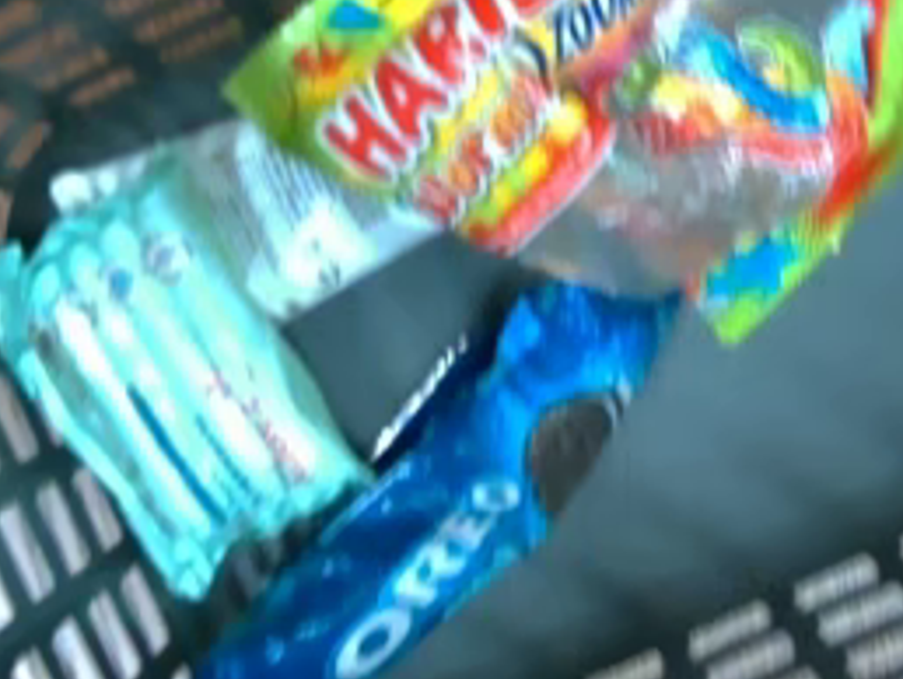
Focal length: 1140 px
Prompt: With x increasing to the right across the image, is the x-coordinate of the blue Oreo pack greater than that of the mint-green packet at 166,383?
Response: yes

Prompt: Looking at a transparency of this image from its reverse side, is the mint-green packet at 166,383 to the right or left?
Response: right

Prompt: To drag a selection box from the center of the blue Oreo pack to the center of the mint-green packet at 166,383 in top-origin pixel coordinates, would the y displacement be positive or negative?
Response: negative

